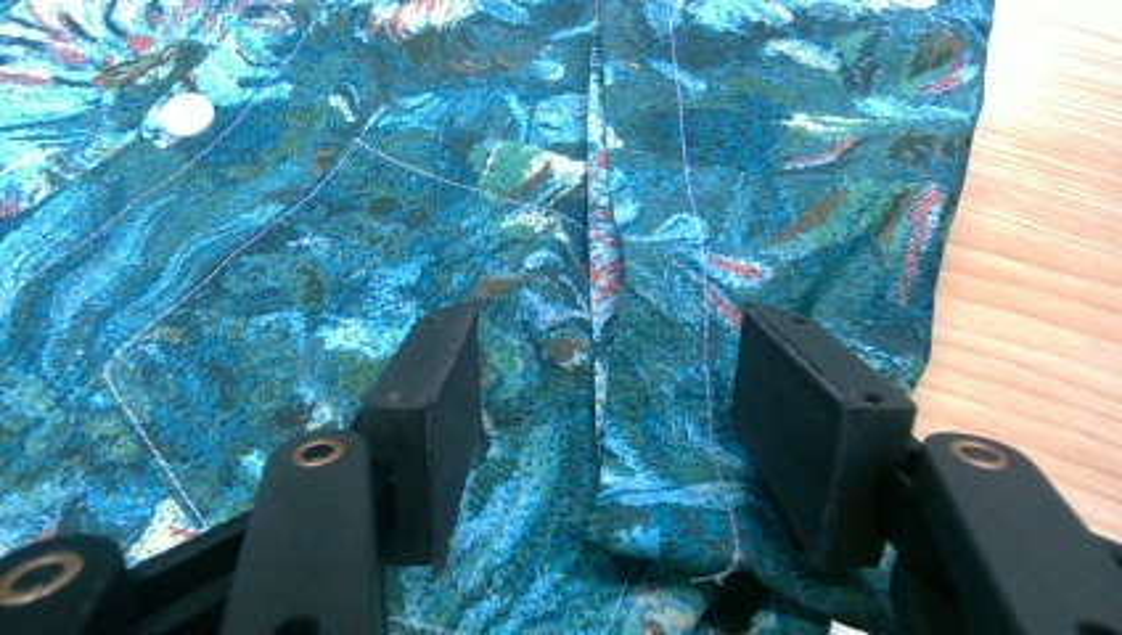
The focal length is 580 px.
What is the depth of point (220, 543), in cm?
6.1
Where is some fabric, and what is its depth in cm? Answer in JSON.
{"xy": [609, 165], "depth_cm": 12.9}
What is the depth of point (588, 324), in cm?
10.2
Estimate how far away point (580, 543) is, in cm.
8.6
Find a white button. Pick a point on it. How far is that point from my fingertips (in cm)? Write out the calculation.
Where the fingertips would meet: at (605, 350), depth ≈ 11.2 cm
White button: at (189, 109), depth ≈ 14.8 cm
Ahead = object depth - fingertip depth = 14.8 - 11.2 = 3.6 cm
Right of the fingertips ≈ -10.5 cm
Down from the fingertips ≈ -6.0 cm
Straight-line distance = √(ahead² + right² + down²) = √(3.6² + (-10.5)² + (-6.0)²) = 12.6 cm
